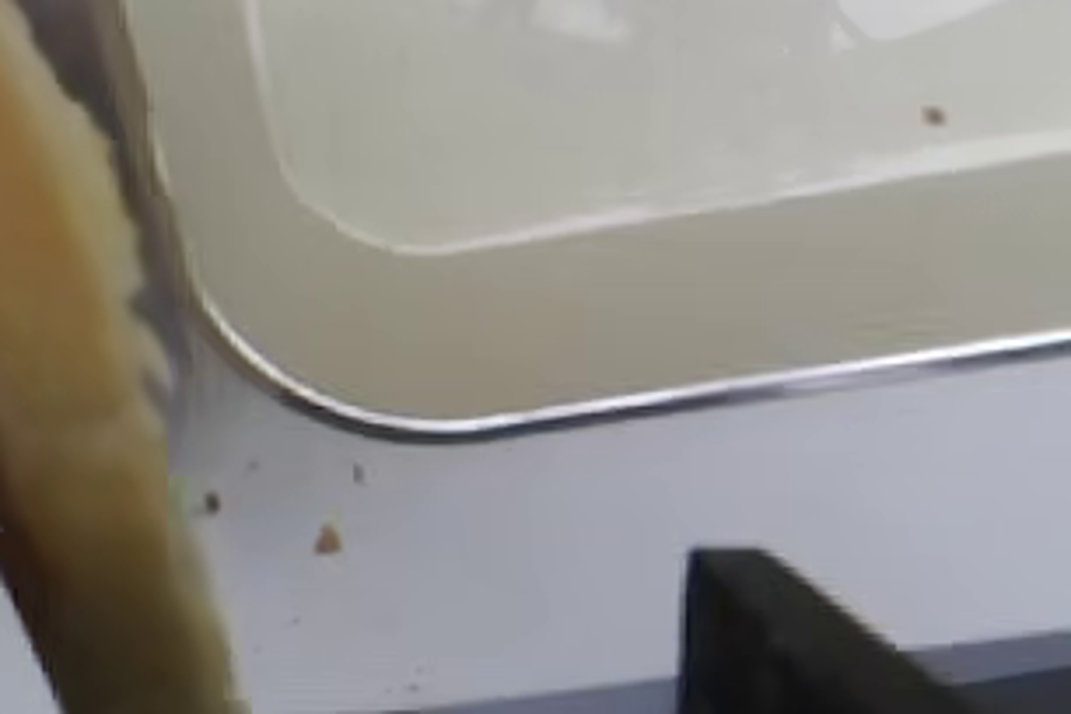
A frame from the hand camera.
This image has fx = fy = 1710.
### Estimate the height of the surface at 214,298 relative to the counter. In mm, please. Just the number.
16

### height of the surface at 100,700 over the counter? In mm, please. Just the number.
84

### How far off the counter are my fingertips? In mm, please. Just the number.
87

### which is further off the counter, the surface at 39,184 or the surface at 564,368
surface at 39,184

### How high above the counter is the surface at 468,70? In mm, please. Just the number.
0

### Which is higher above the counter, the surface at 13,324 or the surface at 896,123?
surface at 13,324

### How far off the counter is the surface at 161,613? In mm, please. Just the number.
85

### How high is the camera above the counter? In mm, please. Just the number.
182

